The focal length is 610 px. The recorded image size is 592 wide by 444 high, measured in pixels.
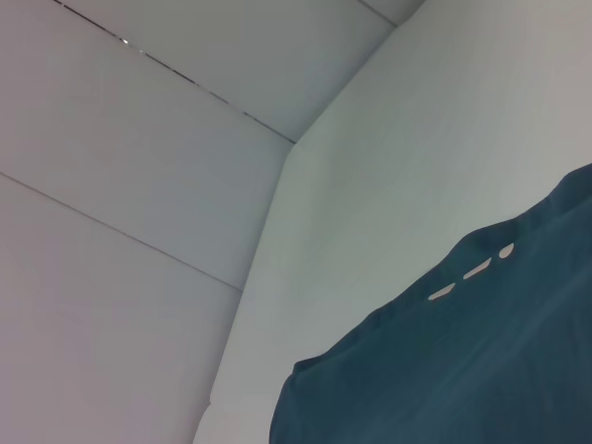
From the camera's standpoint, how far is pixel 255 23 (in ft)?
3.550

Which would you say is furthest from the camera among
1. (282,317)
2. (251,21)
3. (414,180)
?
(251,21)

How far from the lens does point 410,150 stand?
728 mm

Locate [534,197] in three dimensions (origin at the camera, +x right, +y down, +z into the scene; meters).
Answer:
(0.182, -0.019, 0.463)

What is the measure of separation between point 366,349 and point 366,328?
26 mm

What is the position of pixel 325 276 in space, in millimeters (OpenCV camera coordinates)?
(37, 70, 776)

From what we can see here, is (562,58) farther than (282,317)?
No

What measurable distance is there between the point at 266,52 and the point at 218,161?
0.753ft

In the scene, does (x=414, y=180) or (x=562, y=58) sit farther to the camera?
(x=414, y=180)

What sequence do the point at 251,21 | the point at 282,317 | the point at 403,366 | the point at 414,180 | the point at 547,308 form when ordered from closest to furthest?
the point at 547,308, the point at 403,366, the point at 414,180, the point at 282,317, the point at 251,21

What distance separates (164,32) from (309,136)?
0.334m

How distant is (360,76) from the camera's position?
1099 mm

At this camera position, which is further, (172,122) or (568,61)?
(172,122)

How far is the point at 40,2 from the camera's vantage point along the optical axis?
114.2cm

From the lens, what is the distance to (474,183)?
1.811 ft

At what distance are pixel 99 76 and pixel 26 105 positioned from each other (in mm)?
143

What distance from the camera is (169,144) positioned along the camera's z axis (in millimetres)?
1164

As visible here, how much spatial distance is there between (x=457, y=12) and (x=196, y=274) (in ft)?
1.983

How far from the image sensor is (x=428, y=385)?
0.466m

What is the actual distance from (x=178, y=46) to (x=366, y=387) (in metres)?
0.819

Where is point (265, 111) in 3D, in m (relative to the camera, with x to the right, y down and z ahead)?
(-0.062, -0.228, 1.248)

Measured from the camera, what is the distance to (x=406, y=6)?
100.0 cm

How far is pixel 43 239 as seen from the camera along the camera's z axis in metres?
0.991
